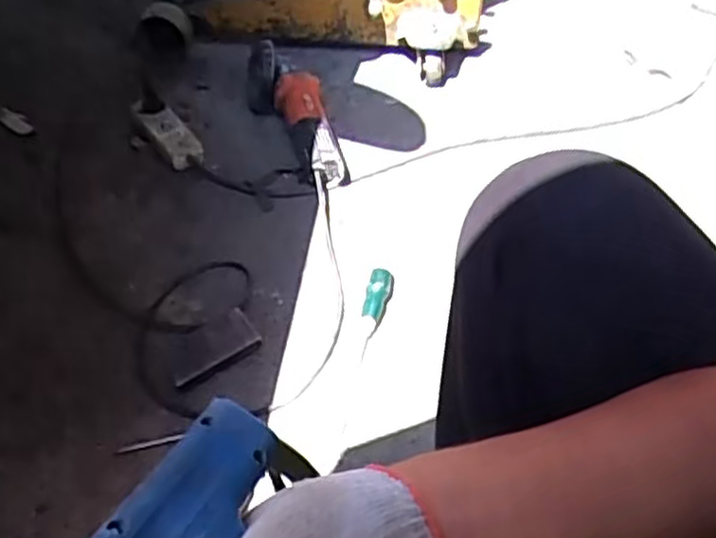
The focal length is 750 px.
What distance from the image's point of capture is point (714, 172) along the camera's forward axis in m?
1.291

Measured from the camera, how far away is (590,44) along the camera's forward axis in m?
1.343

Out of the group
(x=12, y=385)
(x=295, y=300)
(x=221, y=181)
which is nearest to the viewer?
(x=12, y=385)

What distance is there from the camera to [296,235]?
1.077m

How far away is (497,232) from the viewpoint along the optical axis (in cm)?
49.6

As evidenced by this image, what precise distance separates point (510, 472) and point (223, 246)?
0.738 m

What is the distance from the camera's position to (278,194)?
1134 millimetres

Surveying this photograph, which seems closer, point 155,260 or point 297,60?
point 155,260

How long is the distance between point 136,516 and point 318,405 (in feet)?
2.011

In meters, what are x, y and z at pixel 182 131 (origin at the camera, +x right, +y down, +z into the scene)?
(-0.280, -0.220, 1.215)

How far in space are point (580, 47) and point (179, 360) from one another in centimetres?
90.2

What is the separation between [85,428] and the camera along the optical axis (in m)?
0.875

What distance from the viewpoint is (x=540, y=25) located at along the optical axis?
1.379 m

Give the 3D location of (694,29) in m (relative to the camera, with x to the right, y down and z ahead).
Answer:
(0.619, -0.440, 1.381)

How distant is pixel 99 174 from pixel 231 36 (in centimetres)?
44.6

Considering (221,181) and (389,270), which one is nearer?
(389,270)

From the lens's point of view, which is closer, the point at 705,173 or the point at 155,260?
the point at 155,260

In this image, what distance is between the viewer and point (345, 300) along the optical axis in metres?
0.970

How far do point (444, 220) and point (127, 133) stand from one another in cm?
57.0

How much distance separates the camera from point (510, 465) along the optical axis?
36.4cm

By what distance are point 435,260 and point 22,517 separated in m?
0.603

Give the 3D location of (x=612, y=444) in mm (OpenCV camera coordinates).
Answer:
(133, 92, 386)

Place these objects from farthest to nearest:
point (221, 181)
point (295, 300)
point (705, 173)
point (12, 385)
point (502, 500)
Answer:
1. point (705, 173)
2. point (221, 181)
3. point (295, 300)
4. point (12, 385)
5. point (502, 500)
